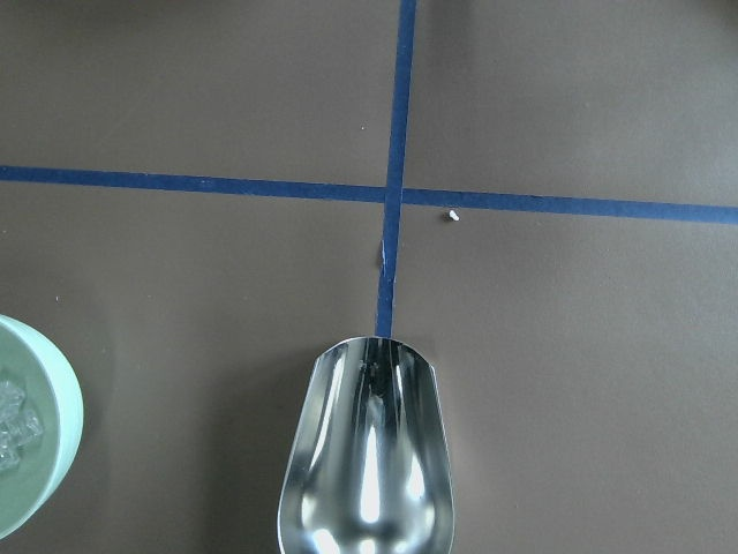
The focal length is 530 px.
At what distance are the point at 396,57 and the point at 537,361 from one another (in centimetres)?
21.1

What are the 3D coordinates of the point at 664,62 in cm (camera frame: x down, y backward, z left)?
(-13.1, -32.8, -18.2)

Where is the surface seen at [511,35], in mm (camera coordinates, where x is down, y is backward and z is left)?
(-151, -335, -89)

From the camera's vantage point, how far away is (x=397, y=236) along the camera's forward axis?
0.337 metres

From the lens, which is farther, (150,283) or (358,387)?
(150,283)

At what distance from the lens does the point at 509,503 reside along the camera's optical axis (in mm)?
328

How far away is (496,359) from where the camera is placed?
33.1cm

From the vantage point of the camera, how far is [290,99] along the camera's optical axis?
0.344 meters

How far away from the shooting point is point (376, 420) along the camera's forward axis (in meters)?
0.313

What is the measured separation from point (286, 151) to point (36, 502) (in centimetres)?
24.8

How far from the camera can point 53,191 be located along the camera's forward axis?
1.158 ft

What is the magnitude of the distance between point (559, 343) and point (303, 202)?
0.183m

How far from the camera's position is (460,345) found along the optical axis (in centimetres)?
33.3

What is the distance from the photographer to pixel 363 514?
305mm

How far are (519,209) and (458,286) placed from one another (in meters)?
0.061

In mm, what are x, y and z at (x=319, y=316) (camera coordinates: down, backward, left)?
(26, -339, 32)

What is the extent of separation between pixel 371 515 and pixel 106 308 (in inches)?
8.38

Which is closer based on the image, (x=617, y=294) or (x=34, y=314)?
(x=617, y=294)

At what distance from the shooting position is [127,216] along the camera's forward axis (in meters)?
0.349

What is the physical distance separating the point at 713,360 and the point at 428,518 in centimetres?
19.6
